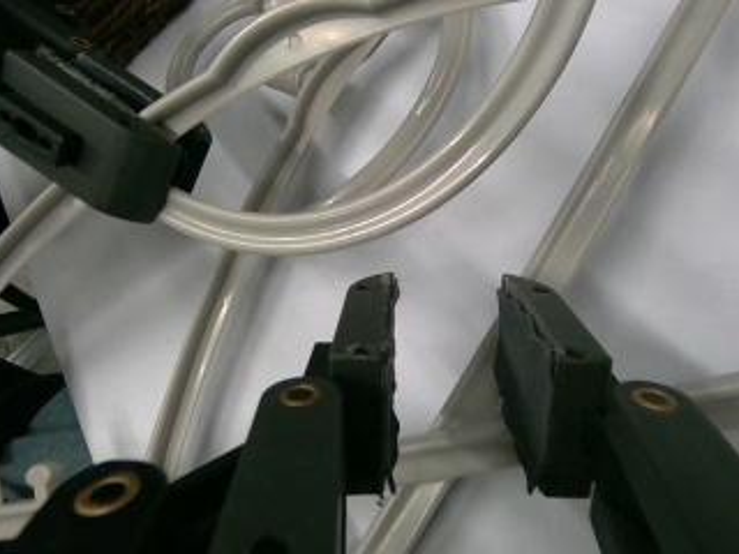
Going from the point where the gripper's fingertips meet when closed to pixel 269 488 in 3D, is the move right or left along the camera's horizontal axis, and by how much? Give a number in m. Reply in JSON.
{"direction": "left", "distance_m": 0.025}

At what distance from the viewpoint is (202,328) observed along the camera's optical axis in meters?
0.169

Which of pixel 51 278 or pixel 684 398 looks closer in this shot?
pixel 684 398

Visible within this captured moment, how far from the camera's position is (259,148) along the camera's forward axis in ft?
0.650

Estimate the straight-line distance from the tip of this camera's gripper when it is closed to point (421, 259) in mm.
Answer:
40

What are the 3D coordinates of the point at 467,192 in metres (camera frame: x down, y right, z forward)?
(-0.026, 0.030, 0.151)

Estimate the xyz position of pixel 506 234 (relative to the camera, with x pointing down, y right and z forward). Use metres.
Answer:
(-0.012, 0.039, 0.141)

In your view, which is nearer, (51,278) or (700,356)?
(700,356)

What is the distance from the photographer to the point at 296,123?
0.175m

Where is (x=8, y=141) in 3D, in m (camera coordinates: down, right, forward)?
(-0.031, -0.082, 0.118)

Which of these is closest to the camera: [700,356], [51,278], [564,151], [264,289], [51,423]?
[700,356]

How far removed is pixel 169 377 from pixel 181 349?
0.016 metres

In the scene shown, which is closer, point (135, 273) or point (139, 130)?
point (139, 130)

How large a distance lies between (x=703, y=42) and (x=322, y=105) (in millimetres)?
113

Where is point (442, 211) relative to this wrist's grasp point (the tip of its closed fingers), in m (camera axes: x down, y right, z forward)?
(-0.027, 0.007, 0.041)

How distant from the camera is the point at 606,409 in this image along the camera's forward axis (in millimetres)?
66

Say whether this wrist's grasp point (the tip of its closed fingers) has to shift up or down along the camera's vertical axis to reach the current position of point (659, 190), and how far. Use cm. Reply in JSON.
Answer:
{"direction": "up", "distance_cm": 2.9}

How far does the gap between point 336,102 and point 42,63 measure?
0.098m

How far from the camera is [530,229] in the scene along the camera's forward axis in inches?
5.44

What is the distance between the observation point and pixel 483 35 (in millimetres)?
170

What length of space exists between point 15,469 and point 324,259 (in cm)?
33.1

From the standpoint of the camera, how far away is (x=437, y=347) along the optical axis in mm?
138

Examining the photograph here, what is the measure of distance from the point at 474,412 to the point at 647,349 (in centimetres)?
4.9

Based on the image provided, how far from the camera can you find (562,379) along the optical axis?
0.219 feet

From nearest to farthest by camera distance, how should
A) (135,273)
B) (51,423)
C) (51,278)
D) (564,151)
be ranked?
(564,151)
(135,273)
(51,278)
(51,423)

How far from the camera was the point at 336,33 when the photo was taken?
91 millimetres

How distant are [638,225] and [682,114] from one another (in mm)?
35
